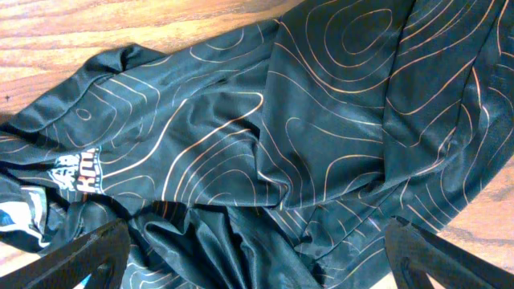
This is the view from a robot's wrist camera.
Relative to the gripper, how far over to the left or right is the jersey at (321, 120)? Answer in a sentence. Seen from the wrist camera, the jersey at (321, 120) is offset from the fingertips by 5.7 cm to the right.
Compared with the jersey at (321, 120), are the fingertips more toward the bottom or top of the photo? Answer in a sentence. The fingertips are nearer the bottom of the photo than the jersey at (321, 120).
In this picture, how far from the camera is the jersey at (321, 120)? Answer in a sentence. From where the picture was taken, the jersey at (321, 120) is about 22.8 cm away.
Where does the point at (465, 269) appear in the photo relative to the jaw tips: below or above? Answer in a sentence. In the photo, the point at (465, 269) is below the jaw tips.
